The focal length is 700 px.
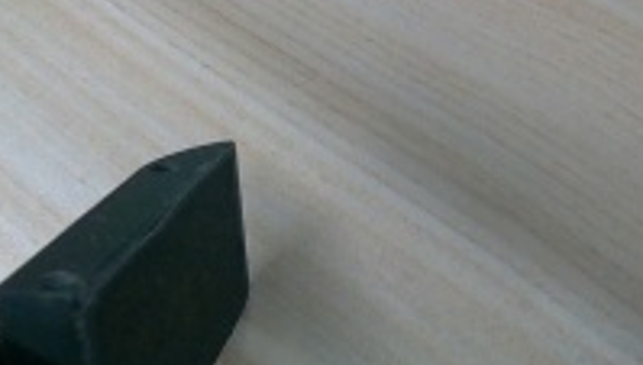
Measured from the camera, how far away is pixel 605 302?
0.095 m

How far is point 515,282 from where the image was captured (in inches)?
3.91

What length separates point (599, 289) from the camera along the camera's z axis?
97mm

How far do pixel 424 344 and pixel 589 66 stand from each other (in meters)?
0.054

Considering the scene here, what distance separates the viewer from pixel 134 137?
121 mm

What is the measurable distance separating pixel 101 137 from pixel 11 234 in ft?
0.063

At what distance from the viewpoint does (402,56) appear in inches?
4.69

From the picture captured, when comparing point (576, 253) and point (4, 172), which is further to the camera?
point (4, 172)

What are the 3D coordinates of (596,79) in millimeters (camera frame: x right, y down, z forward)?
(46, -17, 111)

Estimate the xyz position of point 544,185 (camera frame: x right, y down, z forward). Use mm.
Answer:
(34, 1, 105)

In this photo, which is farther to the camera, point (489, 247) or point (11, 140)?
point (11, 140)

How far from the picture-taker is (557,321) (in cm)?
9.6

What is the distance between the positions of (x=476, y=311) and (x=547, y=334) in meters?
0.010

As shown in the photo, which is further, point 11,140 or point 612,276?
point 11,140

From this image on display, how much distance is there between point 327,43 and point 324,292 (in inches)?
1.74

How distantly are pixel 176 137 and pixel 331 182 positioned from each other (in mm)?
27

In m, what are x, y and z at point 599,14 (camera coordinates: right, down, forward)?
(0.049, -0.030, 0.116)

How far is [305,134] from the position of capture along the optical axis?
0.381ft

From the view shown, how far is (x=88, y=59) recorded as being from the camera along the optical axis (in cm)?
13.0

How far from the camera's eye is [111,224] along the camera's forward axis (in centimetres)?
7.3

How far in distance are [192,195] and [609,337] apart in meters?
0.059
